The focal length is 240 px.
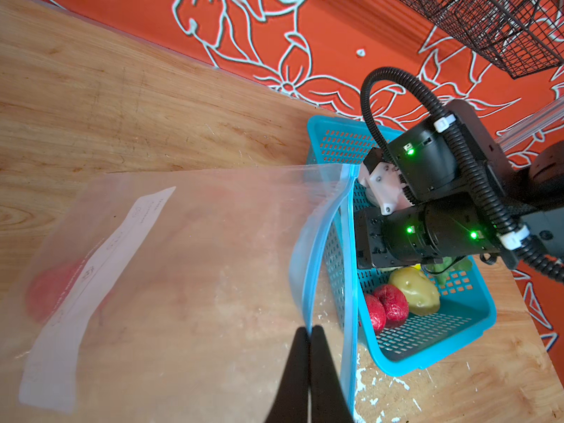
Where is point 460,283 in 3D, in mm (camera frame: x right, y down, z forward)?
(310, 117, 382)

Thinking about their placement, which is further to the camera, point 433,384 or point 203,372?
point 433,384

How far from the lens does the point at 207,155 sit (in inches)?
16.09

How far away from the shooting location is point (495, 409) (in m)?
0.393

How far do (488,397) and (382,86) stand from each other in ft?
2.070

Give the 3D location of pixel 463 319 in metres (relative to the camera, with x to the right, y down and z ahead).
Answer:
(0.280, 0.156, 0.343)

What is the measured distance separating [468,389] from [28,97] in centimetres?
79.1

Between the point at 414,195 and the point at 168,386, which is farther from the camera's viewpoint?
the point at 168,386

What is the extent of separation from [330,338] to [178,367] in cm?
19.7

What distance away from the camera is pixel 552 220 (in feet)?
0.424

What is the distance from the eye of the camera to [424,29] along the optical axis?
44.3 cm

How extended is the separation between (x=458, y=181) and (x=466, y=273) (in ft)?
0.943

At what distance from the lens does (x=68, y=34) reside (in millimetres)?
411

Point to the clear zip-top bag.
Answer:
[183,256]

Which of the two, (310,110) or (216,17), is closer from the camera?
(216,17)

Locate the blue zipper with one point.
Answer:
(312,270)

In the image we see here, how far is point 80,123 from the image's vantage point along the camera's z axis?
0.359 m

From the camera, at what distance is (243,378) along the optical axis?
0.966ft

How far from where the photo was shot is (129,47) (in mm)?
443
